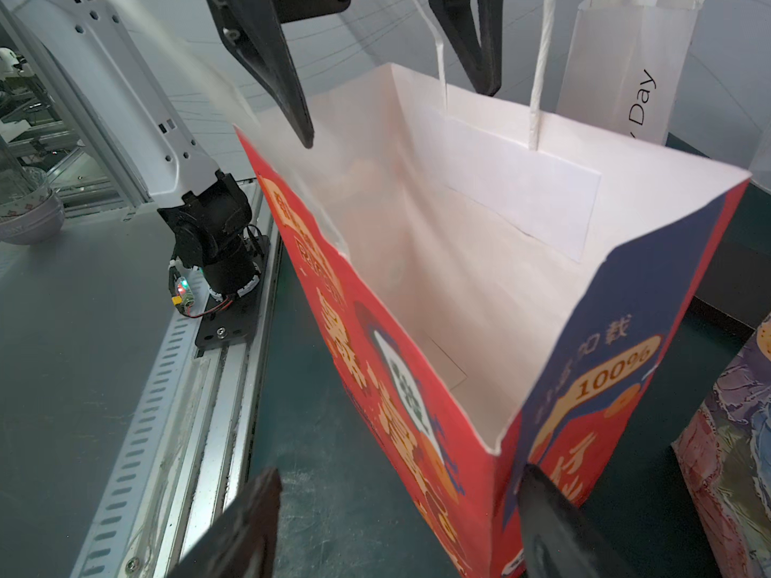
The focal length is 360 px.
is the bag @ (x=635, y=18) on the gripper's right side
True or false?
True
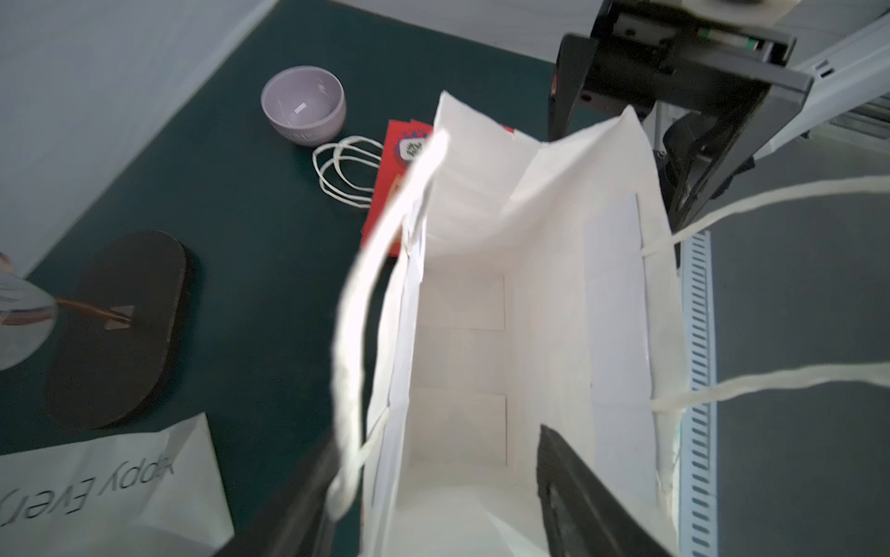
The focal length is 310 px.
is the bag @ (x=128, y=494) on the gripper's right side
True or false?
False
